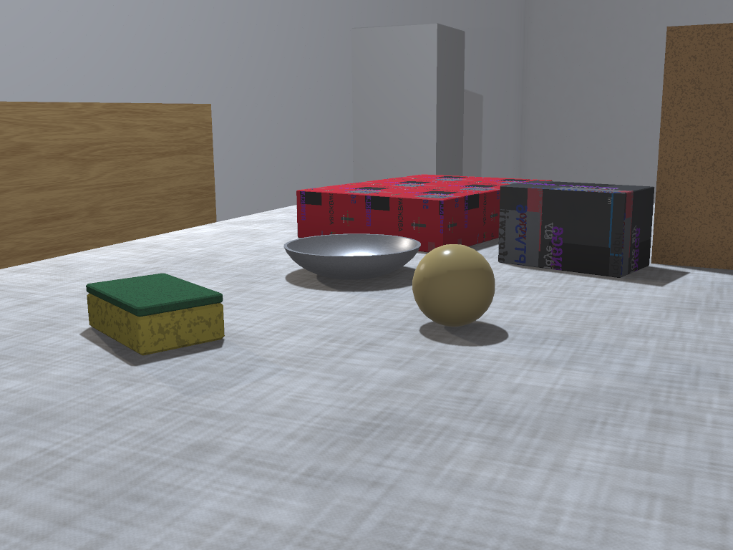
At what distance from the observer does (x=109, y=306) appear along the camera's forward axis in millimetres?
508

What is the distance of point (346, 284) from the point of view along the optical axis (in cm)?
67.4

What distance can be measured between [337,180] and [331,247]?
363.0 centimetres

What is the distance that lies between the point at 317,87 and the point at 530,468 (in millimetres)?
4024

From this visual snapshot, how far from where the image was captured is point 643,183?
4.504 metres

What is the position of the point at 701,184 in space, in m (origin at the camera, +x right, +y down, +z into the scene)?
(0.310, -0.084, 0.721)

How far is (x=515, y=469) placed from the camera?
32.3 centimetres

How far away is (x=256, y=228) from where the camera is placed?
3.303ft

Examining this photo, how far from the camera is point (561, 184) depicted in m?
0.757

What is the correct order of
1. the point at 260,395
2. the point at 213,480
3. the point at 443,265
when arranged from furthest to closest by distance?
the point at 443,265, the point at 260,395, the point at 213,480

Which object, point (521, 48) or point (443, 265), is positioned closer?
point (443, 265)

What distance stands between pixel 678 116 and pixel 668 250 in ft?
0.412

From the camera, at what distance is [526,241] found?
2.438 feet

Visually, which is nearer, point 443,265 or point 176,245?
point 443,265

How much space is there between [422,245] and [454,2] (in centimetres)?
418.6

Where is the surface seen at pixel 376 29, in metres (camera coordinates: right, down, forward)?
(0.044, -1.127, 3.572)

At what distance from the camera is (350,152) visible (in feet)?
14.373
